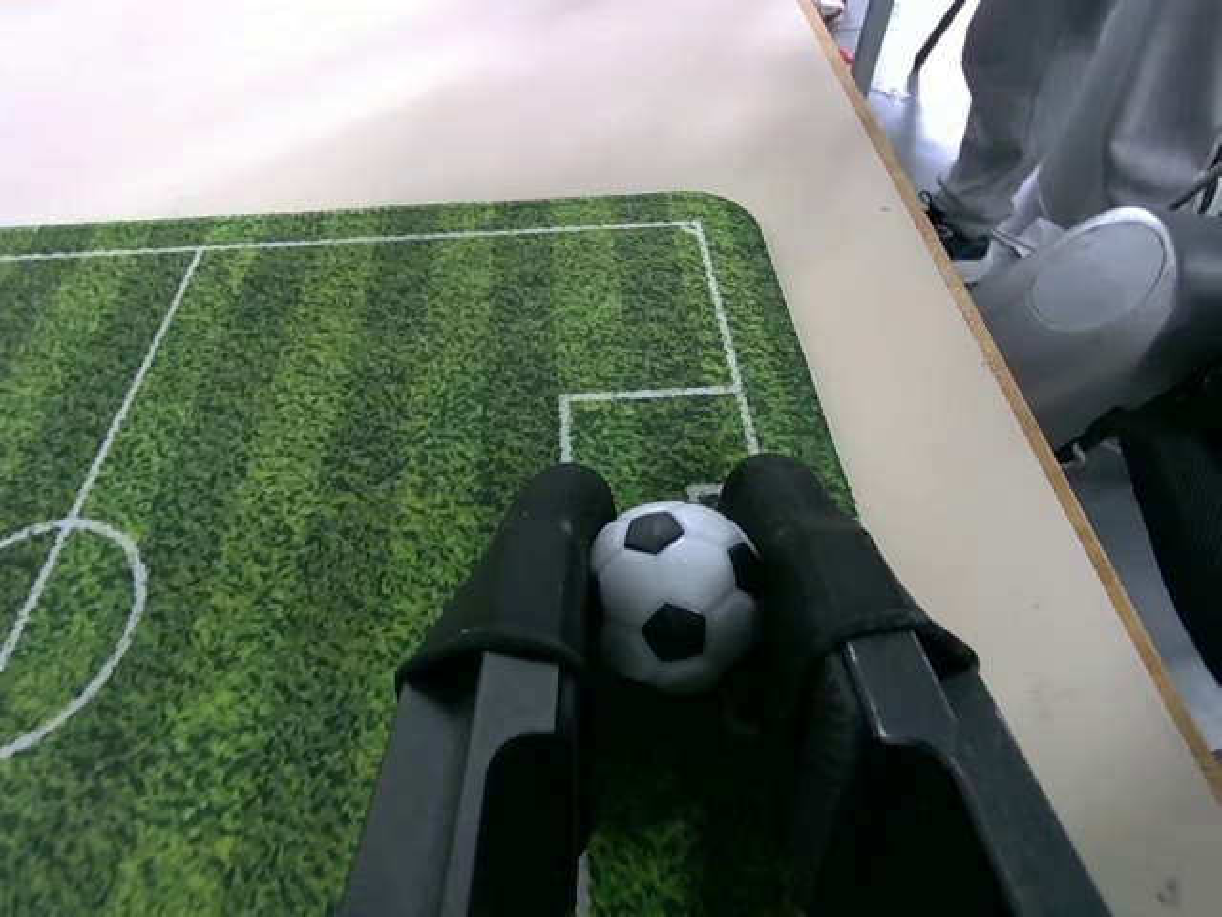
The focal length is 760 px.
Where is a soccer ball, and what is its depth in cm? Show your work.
Pixel: (673, 595)
Endpoints: (670, 500), (683, 695)
Apparent span = √((683 − 670)² + (695 − 500)²) = 195 px
Real span ≈ 2.1 cm
Distance = focal length × real span / apparent span = 760 × 2.1 / 195 = 8.2 cm
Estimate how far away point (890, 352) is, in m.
0.133
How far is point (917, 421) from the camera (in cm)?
12.3
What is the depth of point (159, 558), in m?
0.107
